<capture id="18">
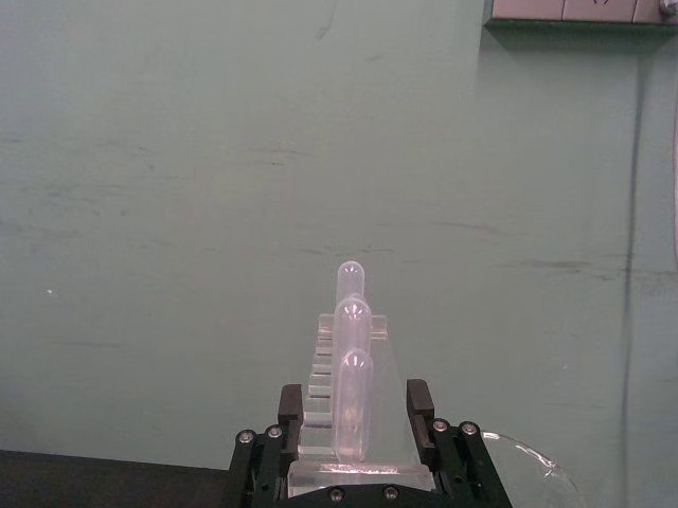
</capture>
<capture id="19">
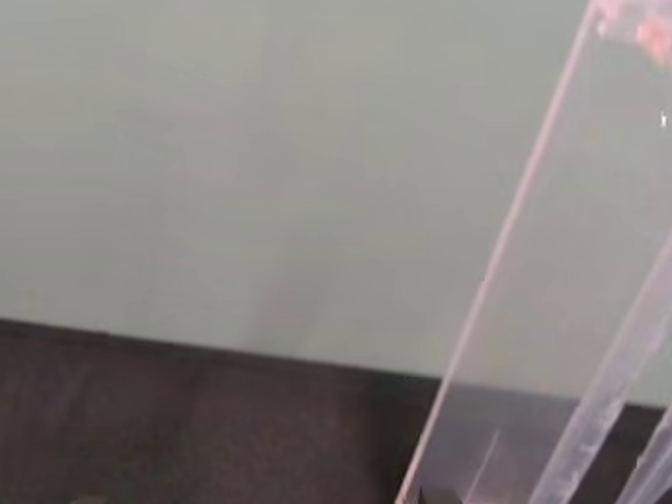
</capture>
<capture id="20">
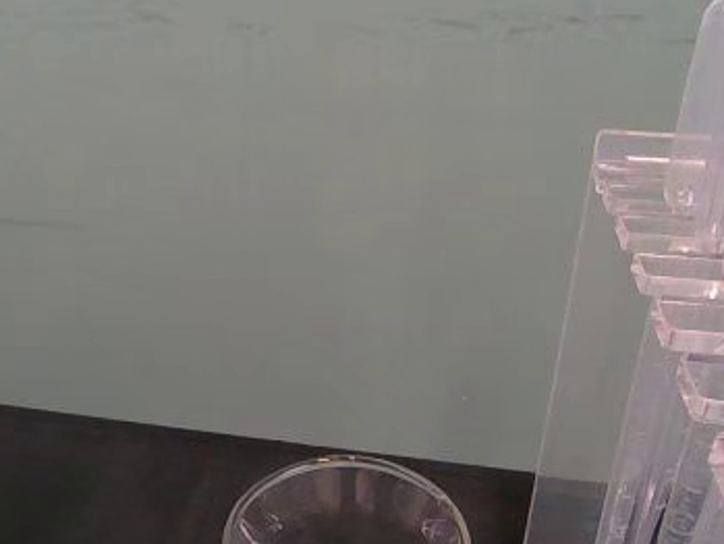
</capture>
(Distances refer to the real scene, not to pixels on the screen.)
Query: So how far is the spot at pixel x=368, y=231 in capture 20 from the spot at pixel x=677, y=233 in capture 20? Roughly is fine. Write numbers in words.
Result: Eighteen inches
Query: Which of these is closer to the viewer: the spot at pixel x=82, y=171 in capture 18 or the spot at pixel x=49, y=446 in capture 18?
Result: The spot at pixel x=82, y=171 in capture 18
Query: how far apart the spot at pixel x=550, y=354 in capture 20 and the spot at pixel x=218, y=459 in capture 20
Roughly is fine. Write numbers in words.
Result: Fourteen inches
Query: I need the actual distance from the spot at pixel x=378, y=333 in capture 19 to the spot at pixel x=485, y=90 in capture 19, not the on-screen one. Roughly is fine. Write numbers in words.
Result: Ten inches
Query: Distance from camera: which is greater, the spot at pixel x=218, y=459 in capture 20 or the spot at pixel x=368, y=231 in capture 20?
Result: The spot at pixel x=368, y=231 in capture 20
